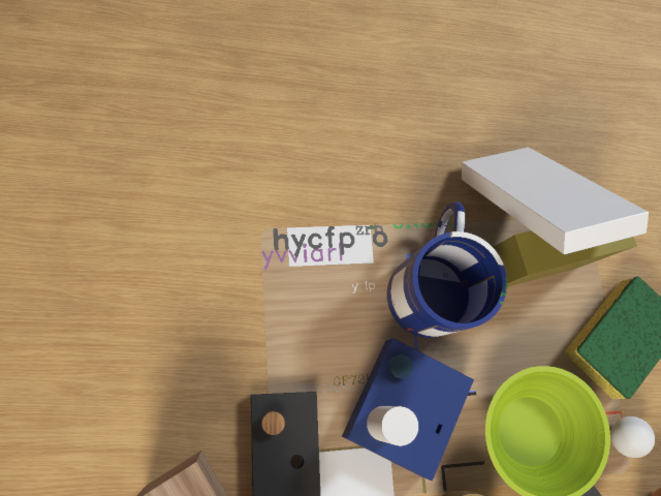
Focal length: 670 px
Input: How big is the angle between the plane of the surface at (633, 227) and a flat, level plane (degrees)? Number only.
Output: 39
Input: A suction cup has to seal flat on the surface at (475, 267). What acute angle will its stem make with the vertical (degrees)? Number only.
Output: 90
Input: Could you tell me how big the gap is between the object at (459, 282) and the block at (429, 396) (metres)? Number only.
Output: 0.02
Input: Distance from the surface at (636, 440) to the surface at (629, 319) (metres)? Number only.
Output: 0.12
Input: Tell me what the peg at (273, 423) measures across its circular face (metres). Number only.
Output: 0.02
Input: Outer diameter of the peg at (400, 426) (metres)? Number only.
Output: 0.03
